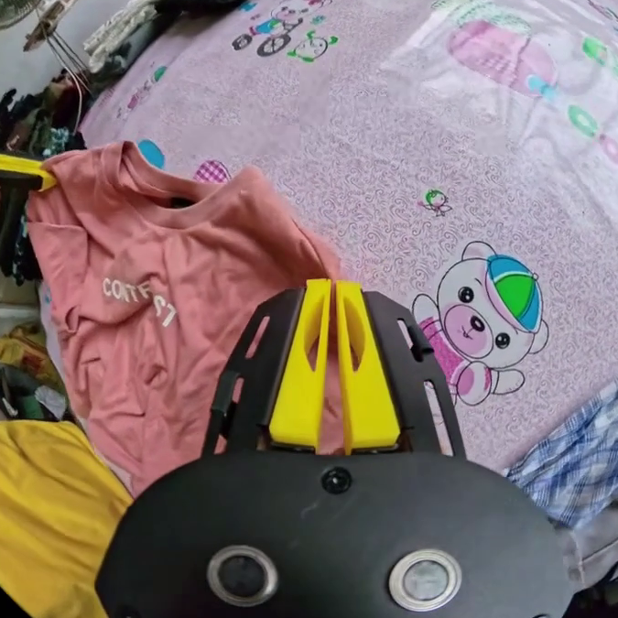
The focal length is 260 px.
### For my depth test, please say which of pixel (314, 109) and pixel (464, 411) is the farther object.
Of pixel (314, 109) and pixel (464, 411), the camera is farther from pixel (314, 109).

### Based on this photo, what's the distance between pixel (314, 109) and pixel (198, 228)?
Between pixel (314, 109) and pixel (198, 228), the distance is 157 mm.

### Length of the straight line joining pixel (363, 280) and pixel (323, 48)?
A string stretched from pixel (363, 280) to pixel (323, 48) would measure 279 mm.

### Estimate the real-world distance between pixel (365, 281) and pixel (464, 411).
From pixel (365, 281) to pixel (464, 411) it is 123 mm.

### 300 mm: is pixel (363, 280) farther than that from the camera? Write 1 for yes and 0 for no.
0

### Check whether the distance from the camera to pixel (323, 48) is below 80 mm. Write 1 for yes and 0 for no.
0

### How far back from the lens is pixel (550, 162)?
In camera coordinates, pixel (550, 162) has a depth of 130 mm.

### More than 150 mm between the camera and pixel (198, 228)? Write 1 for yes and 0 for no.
1

